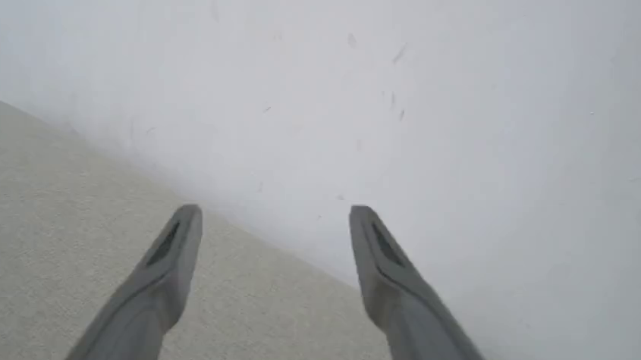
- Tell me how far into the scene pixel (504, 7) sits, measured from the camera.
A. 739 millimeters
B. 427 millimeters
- B
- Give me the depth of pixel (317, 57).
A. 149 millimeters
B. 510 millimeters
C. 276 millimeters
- B
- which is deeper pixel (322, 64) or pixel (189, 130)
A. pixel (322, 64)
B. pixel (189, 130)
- B
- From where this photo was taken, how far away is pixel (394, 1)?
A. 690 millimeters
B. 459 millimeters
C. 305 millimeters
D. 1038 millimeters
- B
